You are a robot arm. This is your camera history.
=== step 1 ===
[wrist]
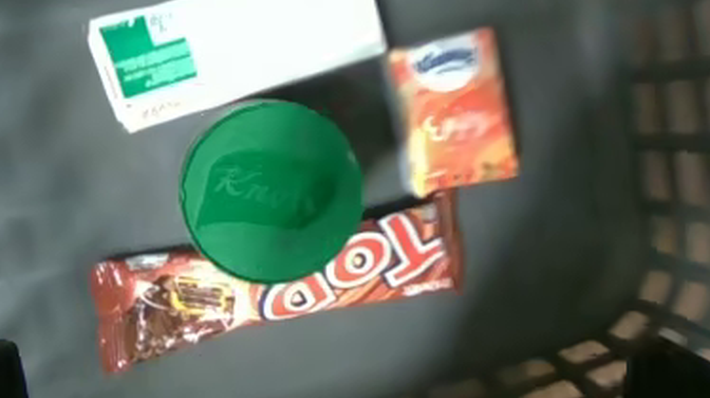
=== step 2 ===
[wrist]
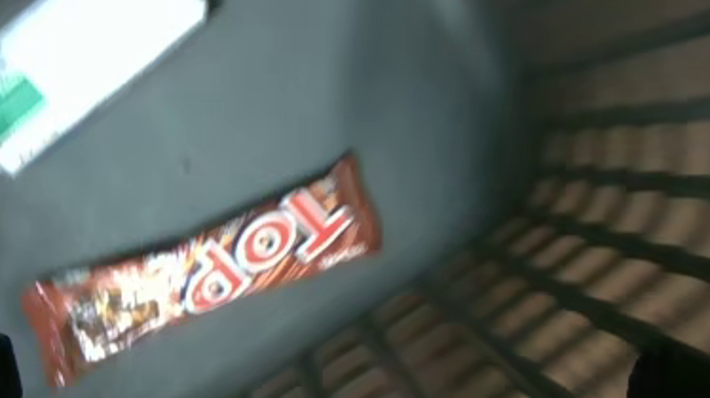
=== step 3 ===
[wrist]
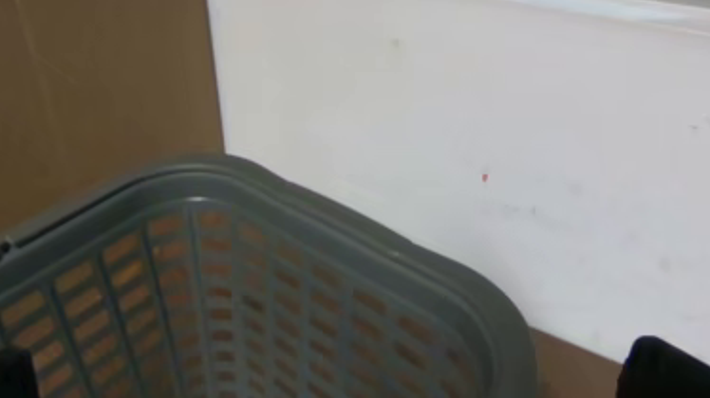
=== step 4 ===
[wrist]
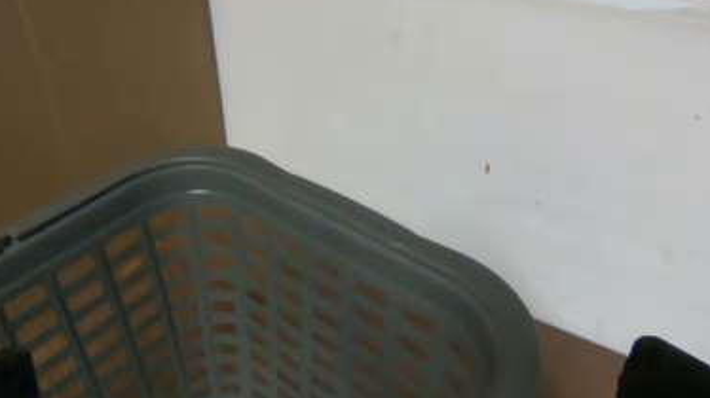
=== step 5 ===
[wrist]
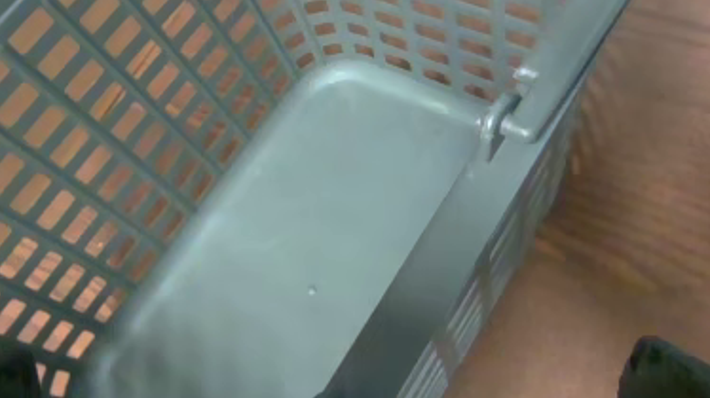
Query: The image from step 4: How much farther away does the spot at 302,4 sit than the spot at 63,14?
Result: 11.1 centimetres
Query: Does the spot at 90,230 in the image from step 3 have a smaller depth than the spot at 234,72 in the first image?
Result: no
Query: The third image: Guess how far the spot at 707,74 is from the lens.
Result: 47.8 centimetres
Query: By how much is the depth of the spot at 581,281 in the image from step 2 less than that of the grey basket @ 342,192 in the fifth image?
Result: 19.8 centimetres
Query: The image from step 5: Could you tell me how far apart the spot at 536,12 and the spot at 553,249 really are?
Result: 16.8 centimetres
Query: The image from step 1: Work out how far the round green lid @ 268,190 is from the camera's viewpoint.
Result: 21.0 centimetres
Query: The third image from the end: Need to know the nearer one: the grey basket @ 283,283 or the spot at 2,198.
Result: the grey basket @ 283,283
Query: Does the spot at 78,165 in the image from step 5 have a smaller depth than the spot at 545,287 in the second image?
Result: no
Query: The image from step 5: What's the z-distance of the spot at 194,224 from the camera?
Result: 47.0 centimetres
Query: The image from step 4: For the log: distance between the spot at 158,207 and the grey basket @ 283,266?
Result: 9.9 centimetres
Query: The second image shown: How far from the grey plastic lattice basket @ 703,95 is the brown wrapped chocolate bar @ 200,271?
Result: 23.8 centimetres
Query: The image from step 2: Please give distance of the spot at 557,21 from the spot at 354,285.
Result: 16.6 centimetres
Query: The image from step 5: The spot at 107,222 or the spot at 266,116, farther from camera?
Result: the spot at 266,116
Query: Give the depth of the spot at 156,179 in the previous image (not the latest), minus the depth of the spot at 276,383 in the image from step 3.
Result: -7.3 centimetres
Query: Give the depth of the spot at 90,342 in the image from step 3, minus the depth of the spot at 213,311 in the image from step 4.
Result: -6.9 centimetres
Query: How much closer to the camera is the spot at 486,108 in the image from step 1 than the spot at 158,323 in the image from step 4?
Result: 18.3 centimetres
